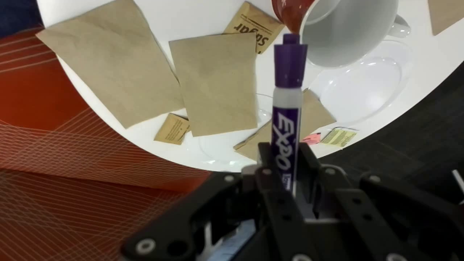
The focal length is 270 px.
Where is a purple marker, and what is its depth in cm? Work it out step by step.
Pixel: (288, 73)
Endpoints: (272, 113), (300, 115)
Size in the image = √((300 - 272)² + (115 - 113)²) = 28 px
Physical size ≈ 1.5 cm
Depth = focal length × physical size / size in the image = 270 × 1.5 / 28 = 14.5 cm
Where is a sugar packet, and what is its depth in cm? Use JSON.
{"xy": [253, 25], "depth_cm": 32.2}
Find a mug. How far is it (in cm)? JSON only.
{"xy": [349, 34], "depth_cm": 30.0}
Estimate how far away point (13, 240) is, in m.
0.813
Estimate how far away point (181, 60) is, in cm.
34.1
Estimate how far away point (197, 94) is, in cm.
38.6
